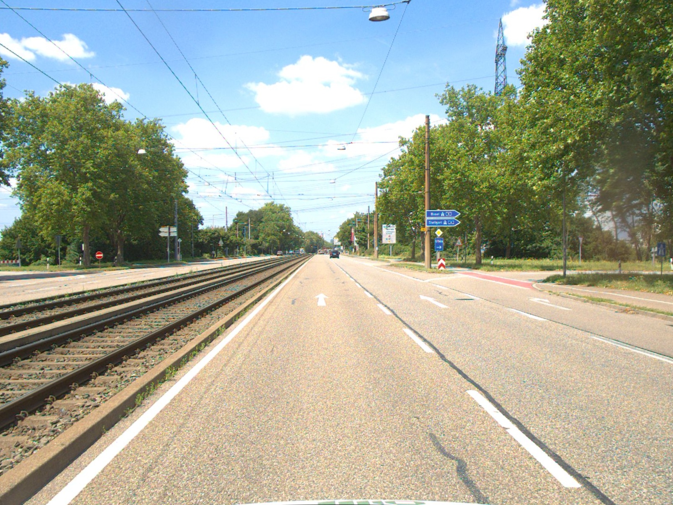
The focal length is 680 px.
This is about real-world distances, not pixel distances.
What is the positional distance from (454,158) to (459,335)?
134ft

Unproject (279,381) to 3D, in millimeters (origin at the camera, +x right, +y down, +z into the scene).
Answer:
(-663, 1422, 7888)

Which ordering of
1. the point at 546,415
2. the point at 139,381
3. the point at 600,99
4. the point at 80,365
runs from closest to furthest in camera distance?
the point at 546,415
the point at 139,381
the point at 80,365
the point at 600,99

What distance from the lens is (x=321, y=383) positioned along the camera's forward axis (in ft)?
25.6

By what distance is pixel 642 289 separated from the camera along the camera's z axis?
24.6 m

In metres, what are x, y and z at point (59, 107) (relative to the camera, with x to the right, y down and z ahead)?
(-26.42, -13.15, 64.64)

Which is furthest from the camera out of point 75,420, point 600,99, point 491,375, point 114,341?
point 600,99

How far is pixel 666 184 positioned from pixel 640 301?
19024mm

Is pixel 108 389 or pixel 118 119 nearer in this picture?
pixel 108 389

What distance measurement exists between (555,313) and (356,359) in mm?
9499

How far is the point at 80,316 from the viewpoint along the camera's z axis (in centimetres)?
1635

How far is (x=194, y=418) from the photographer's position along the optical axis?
6.22m

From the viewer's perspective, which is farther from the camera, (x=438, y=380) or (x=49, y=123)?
(x=49, y=123)

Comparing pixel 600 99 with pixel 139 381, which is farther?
pixel 600 99

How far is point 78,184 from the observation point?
64.2 metres

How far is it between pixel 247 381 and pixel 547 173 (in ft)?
81.0

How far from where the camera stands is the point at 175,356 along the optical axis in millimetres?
8804

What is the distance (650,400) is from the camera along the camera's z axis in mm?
7188

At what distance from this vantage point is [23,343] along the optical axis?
36.9 feet

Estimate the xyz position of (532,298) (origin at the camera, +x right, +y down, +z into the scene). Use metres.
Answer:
(6.42, 1.44, 22.27)

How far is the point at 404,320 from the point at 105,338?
252 inches

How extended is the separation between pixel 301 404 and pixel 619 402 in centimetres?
329

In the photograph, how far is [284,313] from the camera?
1624 cm
